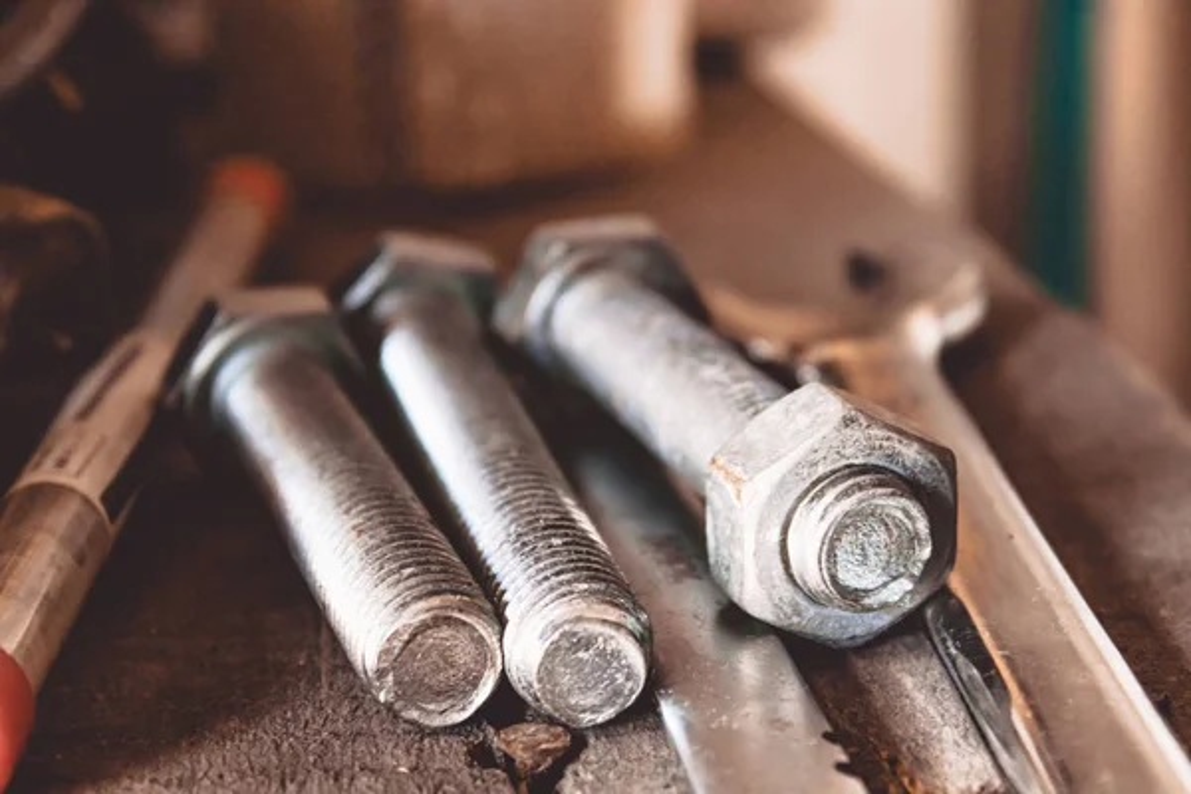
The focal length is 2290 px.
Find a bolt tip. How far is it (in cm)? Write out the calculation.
Location: (860, 540)
Endpoints: (806, 590), (912, 495)
Apparent size = √((912 - 806)² + (590 - 495)²) = 142 px
True size ≈ 1.6 cm
Depth = focal length · true size / apparent size = 2290 · 1.6 / 142 = 25.8 cm
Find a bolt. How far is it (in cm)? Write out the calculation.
Location: (503, 481)
Endpoints: (388, 235), (610, 715)
Apparent size = √((610 - 388)² + (715 - 235)²) = 529 px
True size ≈ 6.2 cm
Depth = focal length · true size / apparent size = 2290 · 6.2 / 529 = 26.8 cm
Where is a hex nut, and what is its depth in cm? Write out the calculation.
Location: (789, 479)
Endpoints: (725, 588), (908, 429)
Apparent size = √((908 - 725)² + (588 - 429)²) = 242 px
True size ≈ 2.7 cm
Depth = focal length · true size / apparent size = 2290 · 2.7 / 242 = 25.5 cm
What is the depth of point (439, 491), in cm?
27.8
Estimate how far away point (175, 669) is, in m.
0.27
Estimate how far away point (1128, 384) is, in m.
0.33
